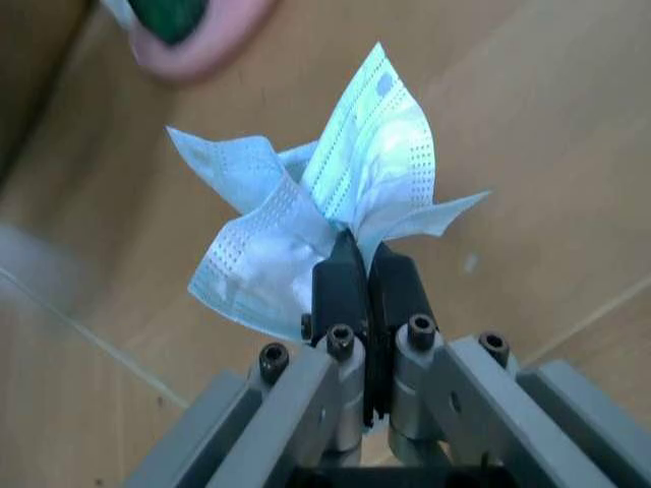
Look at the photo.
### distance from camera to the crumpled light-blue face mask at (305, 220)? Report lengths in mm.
Approximately 143 millimeters.

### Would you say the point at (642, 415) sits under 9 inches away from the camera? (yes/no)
Yes

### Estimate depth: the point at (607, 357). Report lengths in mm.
153 millimeters, roughly.

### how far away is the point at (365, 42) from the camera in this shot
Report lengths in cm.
Estimated at 27.1 centimeters.

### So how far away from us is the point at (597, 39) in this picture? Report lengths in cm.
It's about 19.6 centimeters away.

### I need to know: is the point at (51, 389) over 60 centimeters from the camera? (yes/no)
No

